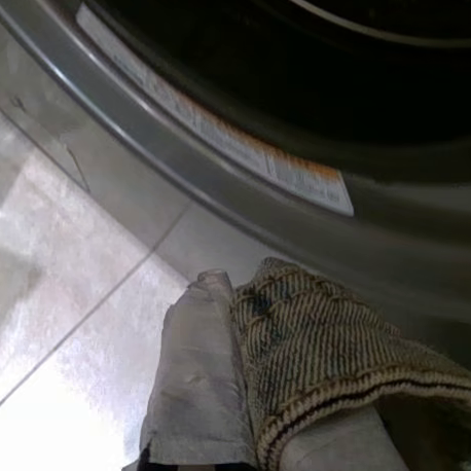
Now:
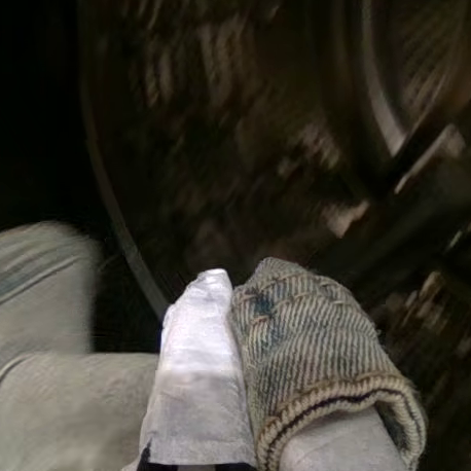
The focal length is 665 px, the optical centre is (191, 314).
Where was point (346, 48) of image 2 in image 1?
out of view
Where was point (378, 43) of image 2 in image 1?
out of view
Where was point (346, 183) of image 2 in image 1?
out of view
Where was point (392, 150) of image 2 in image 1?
out of view
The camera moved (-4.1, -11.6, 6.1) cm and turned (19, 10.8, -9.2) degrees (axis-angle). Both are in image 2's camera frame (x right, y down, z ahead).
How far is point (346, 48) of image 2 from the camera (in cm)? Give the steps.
Same point in image 1: out of view, so can't triangulate
Depth: about 65.8 cm
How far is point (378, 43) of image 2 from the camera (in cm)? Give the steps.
Same point in image 1: out of view, so can't triangulate
Depth: about 66.2 cm
